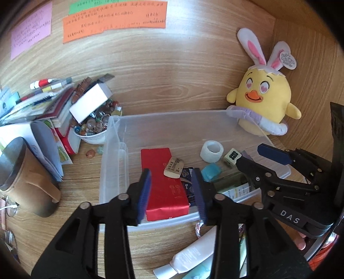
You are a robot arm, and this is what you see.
1. Tell me the depth offset from the red box near (163, 189) to the green-dotted tile near (232, 155).
6 cm.
2. In this photo, does the point at (76, 119) lie less than 45 cm from the point the shot was taken from? Answer yes or no.
Yes.
3. Let me know the depth of the point at (137, 163).
22 cm.
4. Could you work out the distance between the green-dotted tile near (232, 155) and the point at (114, 182)?
20 cm.
5. Relative to the camera, is the blue block near (212, 171) farther off than the point at (177, 122)? Answer yes or no.
No.
6. If I drew a straight line from the point at (186, 99) to the beige eraser near (173, 167), how long would it be?
20 cm.
7. Could you estimate how far the yellow plush chick near (264, 100) is from the camera?
22 cm.
